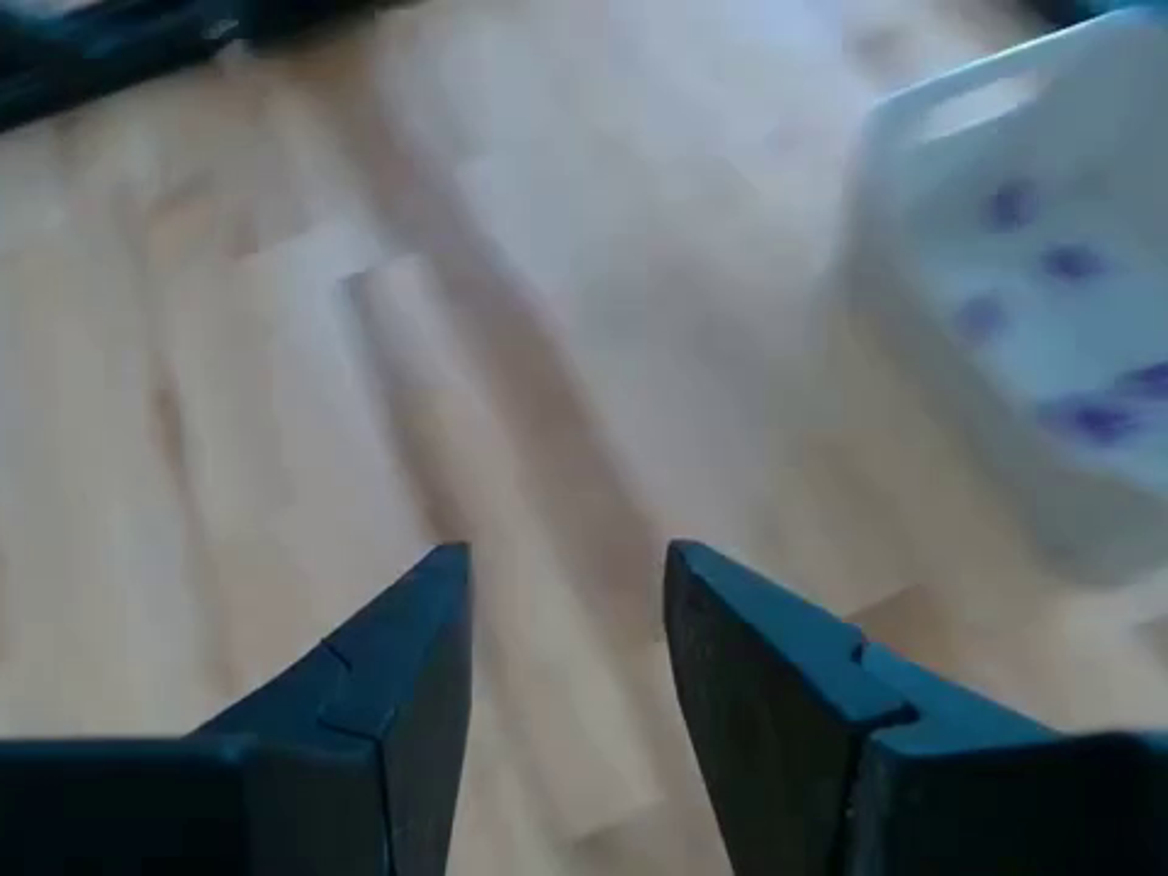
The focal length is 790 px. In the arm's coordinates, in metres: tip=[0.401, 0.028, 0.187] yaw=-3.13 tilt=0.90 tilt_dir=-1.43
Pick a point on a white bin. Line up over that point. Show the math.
White bin: at (1057, 256)
Where the gripper would land: (629, 773)
Offset right in the image ~ 0.206 m
Offset up in the image ~ 0.211 m
Image right, in the arm's axes = (cos(yaw), sin(yaw)) = (cos(-3.13), sin(-3.13)) = (-1.000, -0.012)
Image up, in the arm's axes = (-sin(yaw), cos(yaw)) = (0.012, -1.000)
Move = offset right * image right + offset up * image up = 0.206 * (-1.000, -0.012) + 0.211 * (0.012, -1.000) = (-0.203, -0.213) m
Goal = tip + move = (0.401, 0.028) + (-0.203, -0.213) = (0.198, -0.185) m
Distance to move = sqrt((-0.203)**2 + (-0.213)**2) = 0.294 m
Already lined up (within 0.02 m)? 0.294 >= 0.02, so no
